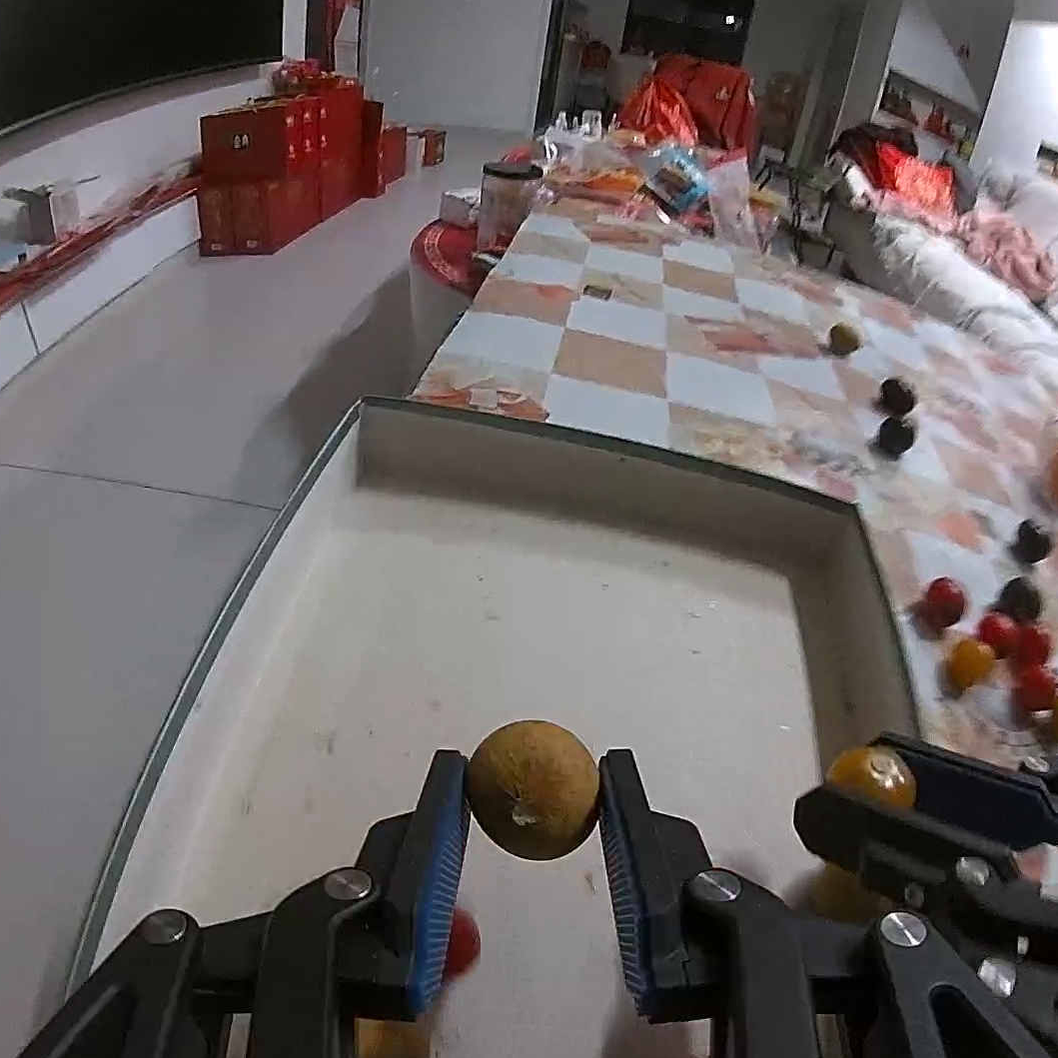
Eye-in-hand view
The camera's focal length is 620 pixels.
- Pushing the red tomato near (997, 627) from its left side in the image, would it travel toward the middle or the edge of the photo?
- the edge
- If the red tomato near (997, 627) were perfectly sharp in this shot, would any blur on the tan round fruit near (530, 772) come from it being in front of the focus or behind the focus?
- in front of the focus
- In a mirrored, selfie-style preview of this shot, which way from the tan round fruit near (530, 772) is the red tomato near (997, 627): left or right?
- left
